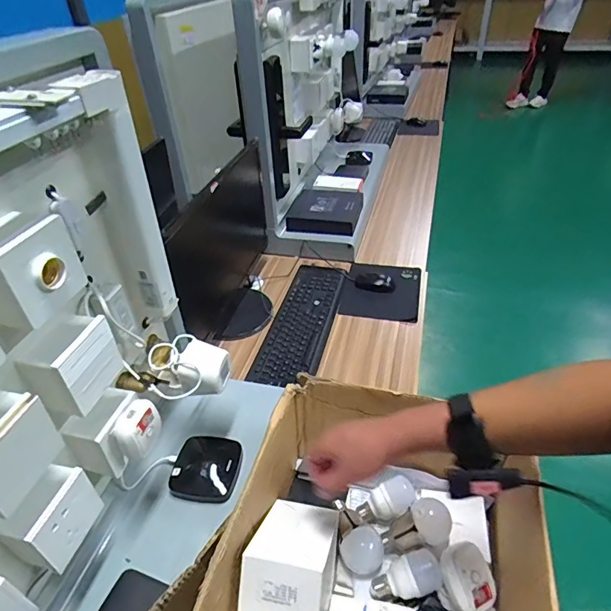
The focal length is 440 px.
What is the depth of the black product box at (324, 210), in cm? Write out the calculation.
Edges: (288, 210), (360, 215)
Physical size ~ 22.3 cm
Size in pixels = sqrt((360 - 288)**2 + (215 - 210)**2) = 72 px
Distance from the camera = focal length * physical size / size in pixels = 440 * 22.3 / 72 = 136.3 cm
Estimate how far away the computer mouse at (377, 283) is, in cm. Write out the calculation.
Edges: (353, 280), (395, 286)
Physical size ~ 11.3 cm
Size in pixels = sqrt((395 - 353)**2 + (286 - 280)**2) = 42 px
Distance from the camera = focal length * physical size / size in pixels = 440 * 11.3 / 42 = 118.4 cm
